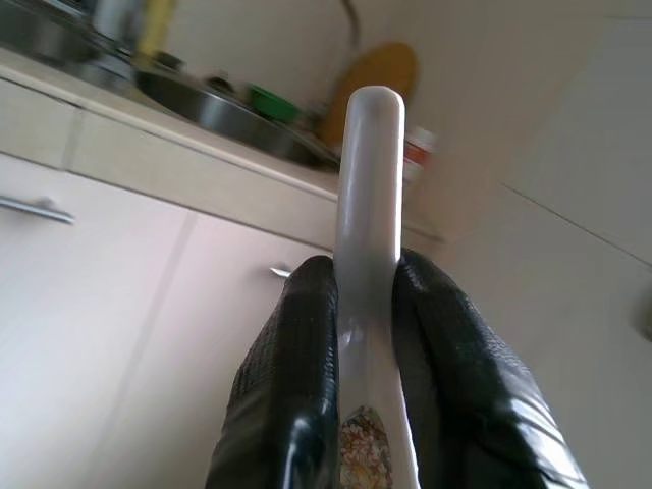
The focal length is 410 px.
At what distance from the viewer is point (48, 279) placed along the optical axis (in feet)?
1.581

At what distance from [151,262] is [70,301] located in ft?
0.355

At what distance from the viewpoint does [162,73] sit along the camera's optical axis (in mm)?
795

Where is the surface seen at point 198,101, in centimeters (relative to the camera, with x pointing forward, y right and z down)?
(83.5, -26.1, -27.8)

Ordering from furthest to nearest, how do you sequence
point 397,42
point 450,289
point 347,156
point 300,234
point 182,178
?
point 397,42 > point 300,234 > point 182,178 > point 347,156 > point 450,289

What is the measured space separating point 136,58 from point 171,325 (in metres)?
0.551

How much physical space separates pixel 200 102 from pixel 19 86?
479 millimetres

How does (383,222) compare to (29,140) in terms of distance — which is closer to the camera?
(383,222)

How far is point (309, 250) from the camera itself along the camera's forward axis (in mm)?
581

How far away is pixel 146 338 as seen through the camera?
57.2 centimetres

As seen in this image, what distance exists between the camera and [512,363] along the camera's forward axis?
64mm

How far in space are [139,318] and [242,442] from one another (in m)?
0.555

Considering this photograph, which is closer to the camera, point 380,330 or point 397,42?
point 380,330

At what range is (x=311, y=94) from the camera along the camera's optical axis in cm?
101.7

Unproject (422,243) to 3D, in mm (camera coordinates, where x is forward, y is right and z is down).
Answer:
(646, 152, 10)

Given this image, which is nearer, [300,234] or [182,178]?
[182,178]

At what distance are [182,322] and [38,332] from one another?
17.3 cm

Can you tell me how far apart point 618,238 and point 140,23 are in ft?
2.861

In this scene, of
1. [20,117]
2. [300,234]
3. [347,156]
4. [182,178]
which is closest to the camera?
[347,156]

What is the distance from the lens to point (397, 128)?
10.1 centimetres

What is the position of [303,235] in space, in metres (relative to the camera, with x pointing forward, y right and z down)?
(0.566, -0.031, -0.003)

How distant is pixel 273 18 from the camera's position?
90.2cm

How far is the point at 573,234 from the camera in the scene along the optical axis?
19.64 inches
